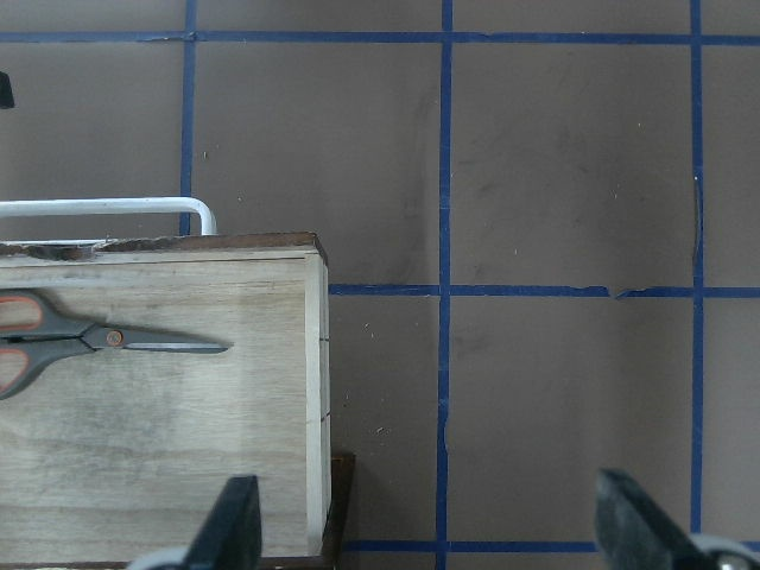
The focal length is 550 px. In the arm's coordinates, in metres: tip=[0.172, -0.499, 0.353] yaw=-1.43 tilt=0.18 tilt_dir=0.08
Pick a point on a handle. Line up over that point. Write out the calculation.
Handle: at (19, 208)
Where the gripper would land: (396, 378)
Offset right in the image: about -0.263 m
Offset up in the image: about 0.135 m
Image right, in the arm's axes = (cos(yaw), sin(yaw)) = (cos(-1.43), sin(-1.43)) = (0.140, -0.990)
Image up, in the arm's axes = (-sin(yaw), cos(yaw)) = (0.990, 0.140)
Move = offset right * image right + offset up * image up = -0.263 * (0.140, -0.990) + 0.135 * (0.990, 0.140) = (0.097, 0.279) m
Goal = tip + move = (0.172, -0.499) + (0.097, 0.279) = (0.269, -0.220) m
Distance to move = sqrt(0.097^2 + 0.279^2) = 0.295 m
Lined up to begin with (within 0.02 m)? 0.295 >= 0.02, so no
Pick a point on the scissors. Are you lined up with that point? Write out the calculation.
Scissors: at (45, 337)
Where the gripper would land: (396, 378)
Offset right in the image: about -0.254 m
Offset up in the image: about 0.045 m
Image right, in the arm's axes = (cos(yaw), sin(yaw)) = (cos(-1.43), sin(-1.43)) = (0.140, -0.990)
Image up, in the arm's axes = (-sin(yaw), cos(yaw)) = (0.990, 0.140)
Move = offset right * image right + offset up * image up = -0.254 * (0.140, -0.990) + 0.045 * (0.990, 0.140) = (0.009, 0.258) m
Goal = tip + move = (0.172, -0.499) + (0.009, 0.258) = (0.181, -0.241) m
Distance to move = sqrt(0.009^2 + 0.258^2) = 0.258 m
Lined up (within 0.02 m)? 0.258 >= 0.02, so no
